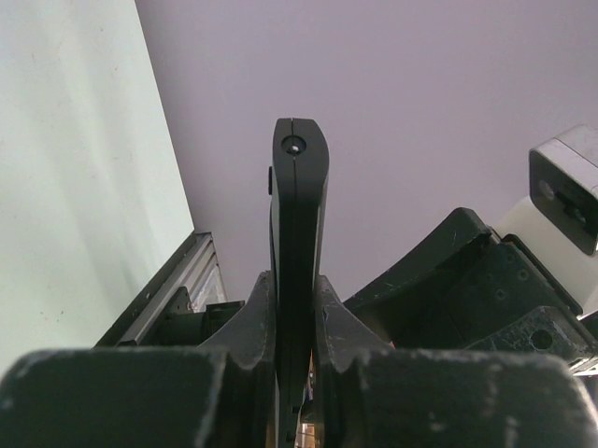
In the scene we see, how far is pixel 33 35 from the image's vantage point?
355 millimetres

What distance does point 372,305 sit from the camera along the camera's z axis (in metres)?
0.197

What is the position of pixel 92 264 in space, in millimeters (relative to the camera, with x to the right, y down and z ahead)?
(-233, 42, 403)

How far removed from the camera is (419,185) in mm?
756

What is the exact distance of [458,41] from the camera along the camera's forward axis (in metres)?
0.650

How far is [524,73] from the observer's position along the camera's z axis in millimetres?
668

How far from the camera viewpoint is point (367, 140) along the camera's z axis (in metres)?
0.725

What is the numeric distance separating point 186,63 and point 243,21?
0.132 m

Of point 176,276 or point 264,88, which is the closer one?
point 176,276

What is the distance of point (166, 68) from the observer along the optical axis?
0.684 meters

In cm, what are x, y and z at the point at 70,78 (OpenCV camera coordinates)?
(-25.8, -16.5, 40.1)

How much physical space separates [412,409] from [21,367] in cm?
3.6

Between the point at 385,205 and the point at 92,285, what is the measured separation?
1.855ft

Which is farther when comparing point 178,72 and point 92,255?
point 178,72

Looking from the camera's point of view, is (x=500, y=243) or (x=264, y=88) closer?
(x=500, y=243)

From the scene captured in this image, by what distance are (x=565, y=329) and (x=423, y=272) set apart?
6.5cm

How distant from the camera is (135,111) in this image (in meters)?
0.542

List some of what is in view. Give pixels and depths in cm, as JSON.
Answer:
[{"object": "remote control", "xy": [299, 205], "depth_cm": 8.3}]
